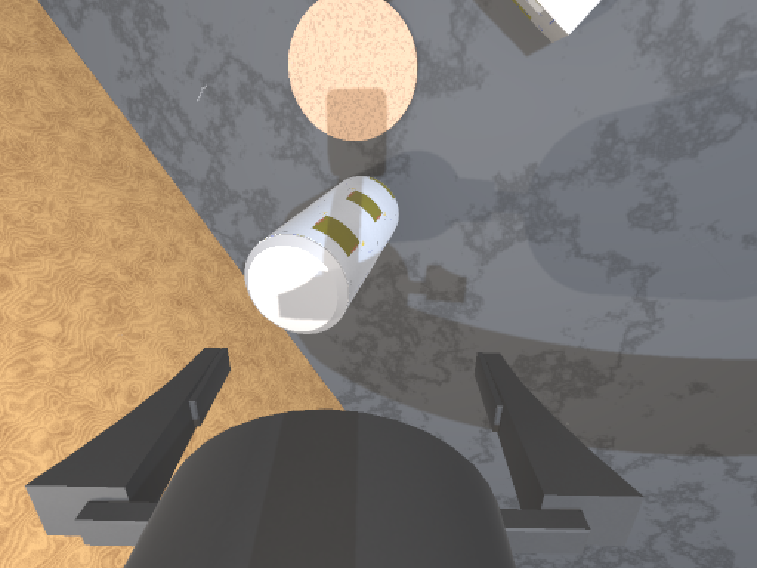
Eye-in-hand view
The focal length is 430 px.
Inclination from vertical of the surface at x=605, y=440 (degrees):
90
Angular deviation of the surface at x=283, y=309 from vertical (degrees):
90
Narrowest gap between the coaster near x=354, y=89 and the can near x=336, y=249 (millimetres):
24
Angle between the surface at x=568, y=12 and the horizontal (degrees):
0
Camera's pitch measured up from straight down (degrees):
29
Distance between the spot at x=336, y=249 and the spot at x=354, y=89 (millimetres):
137
